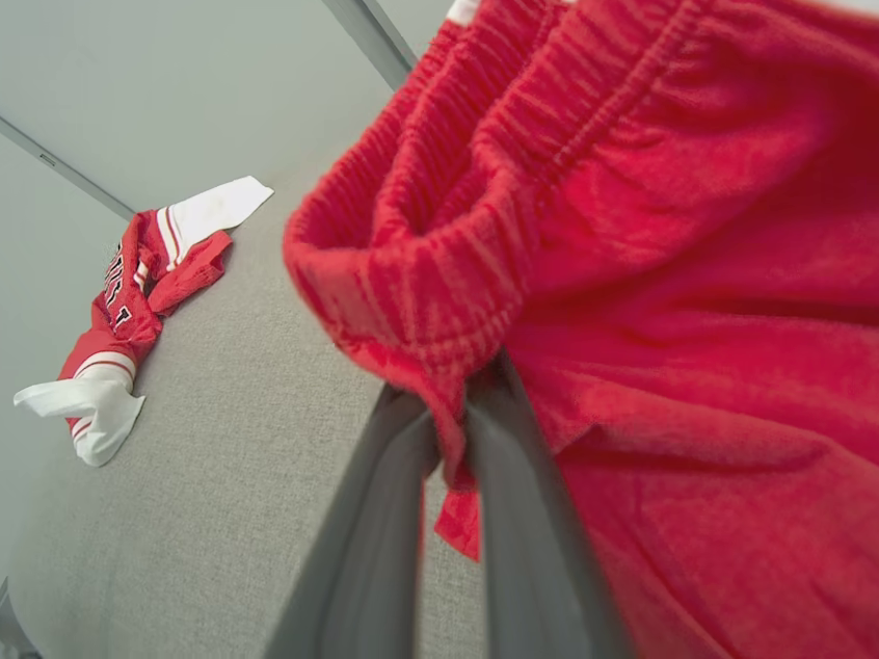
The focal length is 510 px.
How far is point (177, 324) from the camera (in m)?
0.432
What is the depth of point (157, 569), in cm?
28.8
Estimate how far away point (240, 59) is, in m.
0.785
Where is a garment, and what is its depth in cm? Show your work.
Pixel: (164, 267)
Edges: (67, 421), (224, 184)
Size in the image = sqrt((224 - 67)^2 + (421 - 184)^2) = 284 px
True size ≈ 25.8 cm
Distance = focal length * true size / size in the image = 510 * 25.8 / 284 = 46.3 cm
